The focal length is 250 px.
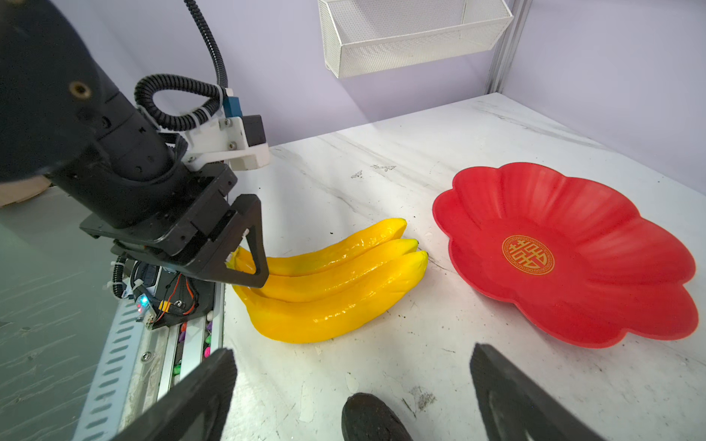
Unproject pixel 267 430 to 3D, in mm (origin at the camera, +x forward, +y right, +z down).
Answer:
(231, -78, 177)

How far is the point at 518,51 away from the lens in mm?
632

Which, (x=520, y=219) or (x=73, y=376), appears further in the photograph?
(x=520, y=219)

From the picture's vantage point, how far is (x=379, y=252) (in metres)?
0.29

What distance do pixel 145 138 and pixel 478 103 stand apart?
712mm

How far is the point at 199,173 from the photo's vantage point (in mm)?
179

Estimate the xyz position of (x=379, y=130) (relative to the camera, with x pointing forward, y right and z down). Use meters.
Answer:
(0.586, 0.061, -0.198)

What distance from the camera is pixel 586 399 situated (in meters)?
0.23

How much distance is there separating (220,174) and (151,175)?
3.7 cm

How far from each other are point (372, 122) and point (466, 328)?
0.54 meters

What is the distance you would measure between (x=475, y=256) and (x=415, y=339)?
0.433 ft

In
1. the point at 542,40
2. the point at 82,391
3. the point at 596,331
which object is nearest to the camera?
the point at 596,331

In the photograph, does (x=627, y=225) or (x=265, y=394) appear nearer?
(x=265, y=394)

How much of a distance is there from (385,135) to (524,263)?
36.7 centimetres

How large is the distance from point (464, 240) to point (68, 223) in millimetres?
650

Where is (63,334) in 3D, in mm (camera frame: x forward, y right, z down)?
(300, -347, 128)

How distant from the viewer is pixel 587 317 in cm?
26.3

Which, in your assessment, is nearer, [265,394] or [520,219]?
[265,394]

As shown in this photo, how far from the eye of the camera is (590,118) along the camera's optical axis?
52.4 centimetres

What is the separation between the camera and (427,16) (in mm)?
522

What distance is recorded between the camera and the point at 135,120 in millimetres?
142

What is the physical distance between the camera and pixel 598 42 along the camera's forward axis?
480mm

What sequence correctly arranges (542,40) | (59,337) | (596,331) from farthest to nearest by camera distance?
(542,40) > (59,337) > (596,331)
